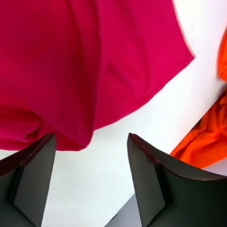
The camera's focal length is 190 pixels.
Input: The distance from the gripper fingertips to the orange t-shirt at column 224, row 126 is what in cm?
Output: roughly 32.8 cm
